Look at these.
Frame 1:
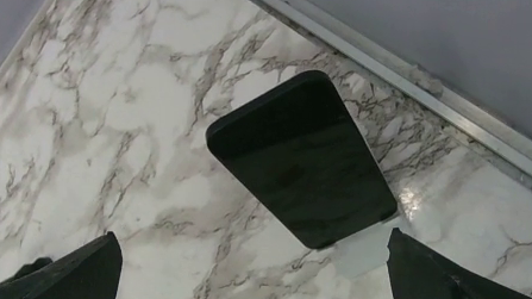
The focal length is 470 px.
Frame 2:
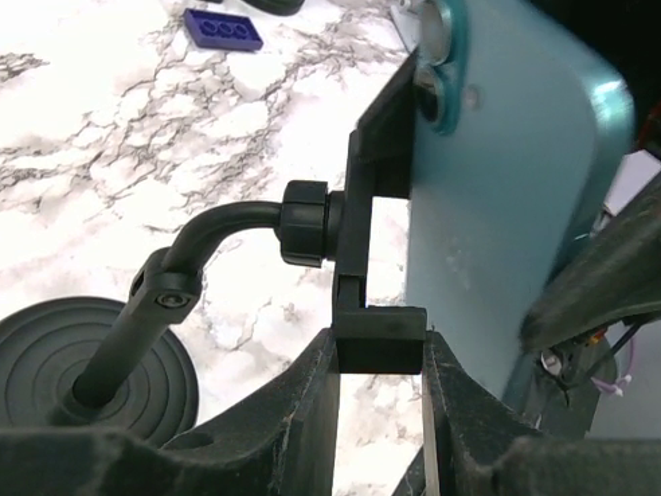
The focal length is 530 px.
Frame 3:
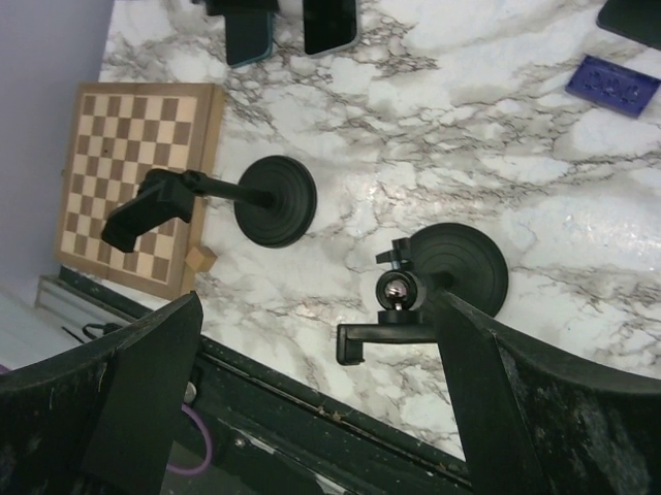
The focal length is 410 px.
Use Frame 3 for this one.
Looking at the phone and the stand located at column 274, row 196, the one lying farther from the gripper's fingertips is the phone.
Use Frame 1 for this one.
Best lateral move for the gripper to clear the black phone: left.
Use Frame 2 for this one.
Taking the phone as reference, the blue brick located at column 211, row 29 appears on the left side in the photo.
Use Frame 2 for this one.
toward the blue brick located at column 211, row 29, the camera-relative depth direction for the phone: farther
